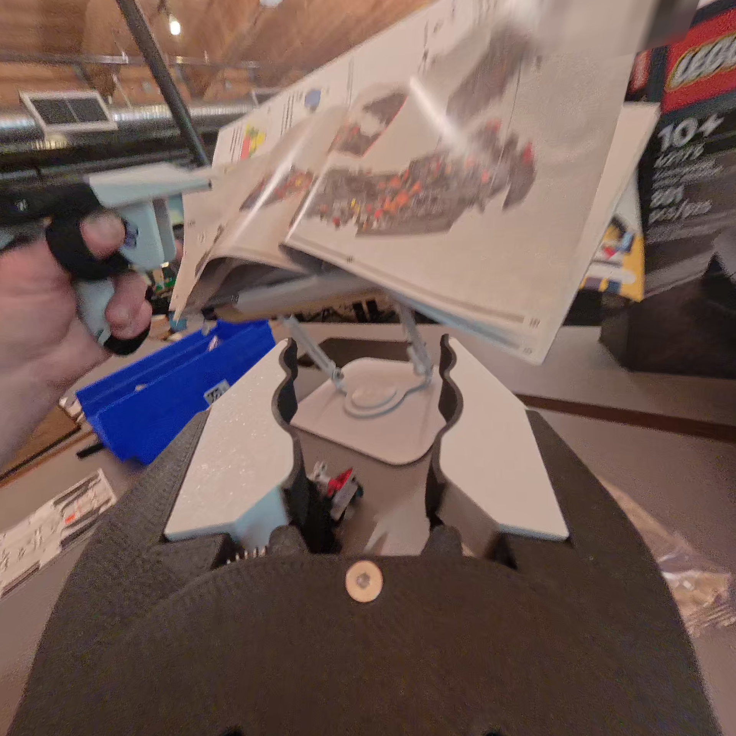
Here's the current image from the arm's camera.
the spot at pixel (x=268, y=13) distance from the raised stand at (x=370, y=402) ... 5682 millimetres
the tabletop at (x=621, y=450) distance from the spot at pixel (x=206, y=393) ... 523 millimetres
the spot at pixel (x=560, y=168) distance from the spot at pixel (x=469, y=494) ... 211 millimetres
